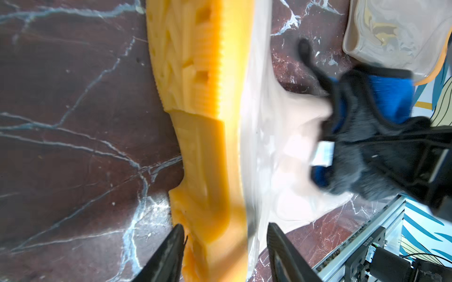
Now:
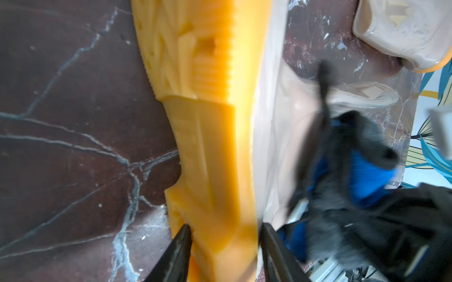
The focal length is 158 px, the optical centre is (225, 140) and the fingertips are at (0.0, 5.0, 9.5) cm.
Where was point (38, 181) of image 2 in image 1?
[64, 180]
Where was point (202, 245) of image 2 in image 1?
[198, 237]
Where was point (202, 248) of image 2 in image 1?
[198, 240]
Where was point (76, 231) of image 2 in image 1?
[92, 226]
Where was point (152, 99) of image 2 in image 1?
[161, 110]
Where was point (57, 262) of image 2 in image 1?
[75, 253]
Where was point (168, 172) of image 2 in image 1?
[173, 175]
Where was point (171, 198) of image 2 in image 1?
[174, 198]
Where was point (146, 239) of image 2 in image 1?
[151, 236]
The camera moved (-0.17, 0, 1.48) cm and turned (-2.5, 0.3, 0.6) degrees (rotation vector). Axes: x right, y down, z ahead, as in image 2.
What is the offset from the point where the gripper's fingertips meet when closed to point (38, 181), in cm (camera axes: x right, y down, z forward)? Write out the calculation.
Match in image 1: (64, 180)
Lens distortion: small
Corrected for the turn = (64, 180) rotated by (2.5, -0.3, -0.6) degrees = (64, 175)
Parallax in x = 64 - 38 = 26 px
Pixels from centre = 64 - 225 = -161 px
Depth = (focal length * move right - pixels from centre * move ahead) / parallax = (158 * (-0.17) - (-161) * 1.48) / 26 = (-26.86 - (-238.28)) / 26 = 211.42 / 26 = 8.1 cm
Right of the camera = (x - centre x) * depth / focal length = (38 - 225) * 8.1 / 158 = -9.6 cm
Down from the camera = (y - centre y) * depth / focal length = (181 - 140) * 8.1 / 158 = 2.1 cm
Offset = (right, down, depth) - fingertips = (-9.6, 2.1, 8.1) - (0.0, 5.0, 9.5) = (-9.6, -2.9, -1.4) cm
Between the fingers? no
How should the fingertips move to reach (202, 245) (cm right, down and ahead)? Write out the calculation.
Match in image 1: (198, 237)
Lens distortion: small
Corrected for the turn = (198, 237) rotated by (2.5, -0.3, -0.6) degrees = (199, 228)
Parallax in y = 228 - 245 = -17 px
Pixels from centre = 228 - 140 = 88 px
Depth = (focal length * move down - pixels from centre * move ahead) / parallax = (158 * 0 - 88 * 1.48) / (-17) = (0 - 130.24) / (-17) = -130.24 / (-17) = 7.7 cm
Right of the camera ~ -1.1 cm
Down from the camera ~ 4.8 cm
Offset = (right, down, depth) - fingertips = (-1.1, 4.8, 7.7) - (0.0, 5.0, 9.5) = (-1.1, -0.2, -1.8) cm
Between the fingers? maybe
